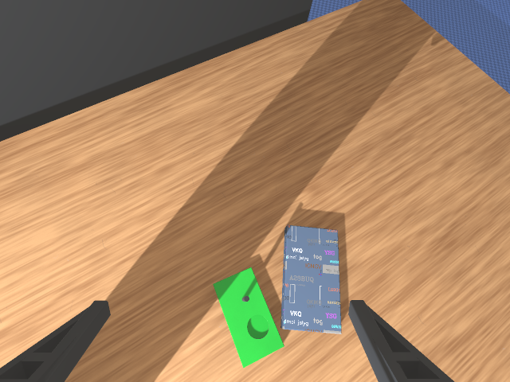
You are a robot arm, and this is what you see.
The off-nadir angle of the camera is 23 deg.
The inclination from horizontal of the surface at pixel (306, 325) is 0 deg.
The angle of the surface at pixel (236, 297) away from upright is 90 deg.
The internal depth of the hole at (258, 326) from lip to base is 4 millimetres.
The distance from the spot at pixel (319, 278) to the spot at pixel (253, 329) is 82 millimetres.
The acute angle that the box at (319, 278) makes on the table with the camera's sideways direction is 85 deg.
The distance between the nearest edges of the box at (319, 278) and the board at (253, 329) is 5 millimetres.
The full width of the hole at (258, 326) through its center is 21 millimetres.
